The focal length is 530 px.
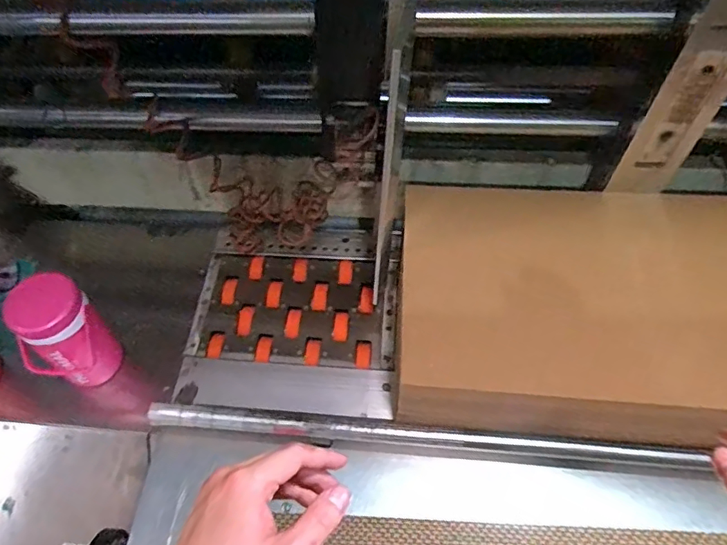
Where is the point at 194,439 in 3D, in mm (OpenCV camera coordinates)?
(-270, 267, 833)

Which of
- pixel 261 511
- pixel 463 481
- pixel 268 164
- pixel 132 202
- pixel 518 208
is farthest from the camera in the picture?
pixel 132 202

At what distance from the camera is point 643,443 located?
806 millimetres

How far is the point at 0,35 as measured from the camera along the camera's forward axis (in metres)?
1.037

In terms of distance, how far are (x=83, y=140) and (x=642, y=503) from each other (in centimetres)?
120.8

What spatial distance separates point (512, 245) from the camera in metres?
0.902

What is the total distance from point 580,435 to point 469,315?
236 millimetres

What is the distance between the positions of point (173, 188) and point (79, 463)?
2.087ft

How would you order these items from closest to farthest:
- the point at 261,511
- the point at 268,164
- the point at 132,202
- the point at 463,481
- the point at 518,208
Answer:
1. the point at 261,511
2. the point at 463,481
3. the point at 518,208
4. the point at 268,164
5. the point at 132,202

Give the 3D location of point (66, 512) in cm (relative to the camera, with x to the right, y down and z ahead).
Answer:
(-60.5, 48.9, 104.2)

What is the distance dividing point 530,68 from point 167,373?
3.279 ft

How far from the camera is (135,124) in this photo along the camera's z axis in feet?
3.735

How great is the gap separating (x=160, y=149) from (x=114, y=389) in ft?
1.746

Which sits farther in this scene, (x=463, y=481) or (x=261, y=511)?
(x=463, y=481)

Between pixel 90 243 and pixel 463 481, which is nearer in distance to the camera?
pixel 463 481

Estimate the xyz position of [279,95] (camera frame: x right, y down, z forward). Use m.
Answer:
(-0.199, -0.414, 1.234)

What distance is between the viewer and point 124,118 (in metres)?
1.101

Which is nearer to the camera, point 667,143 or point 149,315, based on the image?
point 667,143

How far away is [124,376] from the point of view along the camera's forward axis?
42.64 inches

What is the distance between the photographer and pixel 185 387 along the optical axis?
100.3cm

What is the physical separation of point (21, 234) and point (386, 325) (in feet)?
2.986

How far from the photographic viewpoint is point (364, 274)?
45.08 inches

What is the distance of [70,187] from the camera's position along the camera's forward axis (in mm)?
1195
